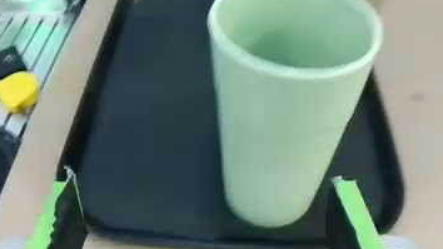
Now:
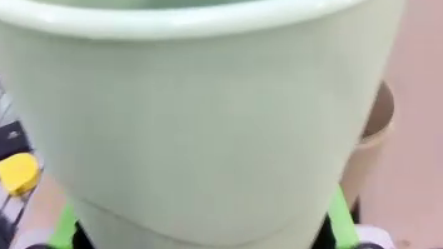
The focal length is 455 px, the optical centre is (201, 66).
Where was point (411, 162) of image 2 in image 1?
[406, 33]
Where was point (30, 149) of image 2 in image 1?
[28, 68]
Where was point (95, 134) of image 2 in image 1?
out of view
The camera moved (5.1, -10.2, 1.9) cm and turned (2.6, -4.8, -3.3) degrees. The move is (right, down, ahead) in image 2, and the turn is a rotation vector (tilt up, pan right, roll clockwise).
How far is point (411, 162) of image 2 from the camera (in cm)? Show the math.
In image 1: (406, 33)
Lens distortion: too large to triangulate
Depth ≈ 43.8 cm
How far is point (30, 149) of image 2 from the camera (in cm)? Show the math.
In image 1: (28, 68)
Lens distortion: too large to triangulate
Depth ≈ 63.8 cm
